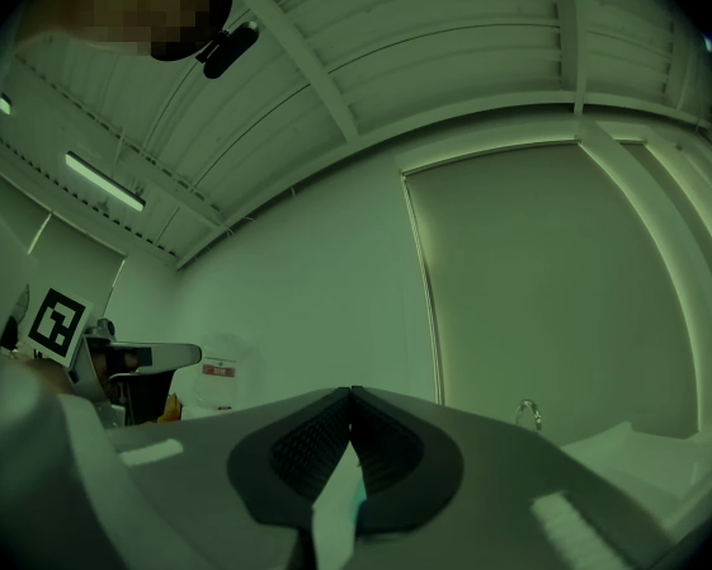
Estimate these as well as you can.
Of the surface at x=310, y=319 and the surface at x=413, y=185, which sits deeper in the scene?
surface at x=413, y=185
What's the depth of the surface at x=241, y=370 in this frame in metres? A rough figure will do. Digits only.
1.05
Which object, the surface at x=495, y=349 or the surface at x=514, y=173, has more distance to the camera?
surface at x=514, y=173
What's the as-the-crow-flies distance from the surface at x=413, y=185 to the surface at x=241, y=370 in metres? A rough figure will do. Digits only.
1.72
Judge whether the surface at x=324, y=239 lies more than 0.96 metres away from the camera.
yes
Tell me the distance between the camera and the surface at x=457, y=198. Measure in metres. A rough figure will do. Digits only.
1.08
